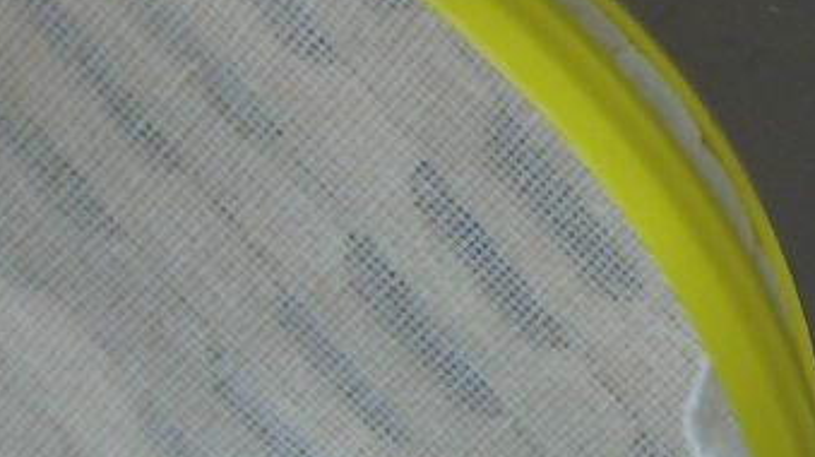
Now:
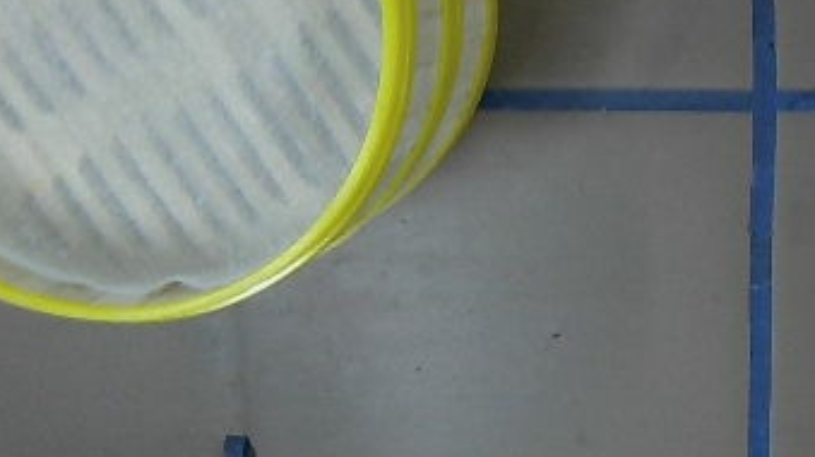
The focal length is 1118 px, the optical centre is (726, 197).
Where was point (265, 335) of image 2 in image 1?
out of view
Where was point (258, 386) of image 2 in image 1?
out of view
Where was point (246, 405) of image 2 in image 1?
out of view
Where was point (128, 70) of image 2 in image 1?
out of view
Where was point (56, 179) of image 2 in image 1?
out of view
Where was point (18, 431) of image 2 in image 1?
out of view
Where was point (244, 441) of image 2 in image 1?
out of view
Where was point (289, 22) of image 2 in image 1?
out of view
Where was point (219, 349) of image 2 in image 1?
out of view
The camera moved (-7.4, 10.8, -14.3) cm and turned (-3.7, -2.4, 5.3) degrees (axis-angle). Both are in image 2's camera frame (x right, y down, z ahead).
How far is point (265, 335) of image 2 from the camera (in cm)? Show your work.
Same point in image 1: out of view, so can't triangulate
Depth by eye ≈ 51.6 cm
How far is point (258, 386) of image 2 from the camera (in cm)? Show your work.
Same point in image 1: out of view, so can't triangulate
Depth by eye ≈ 52.1 cm
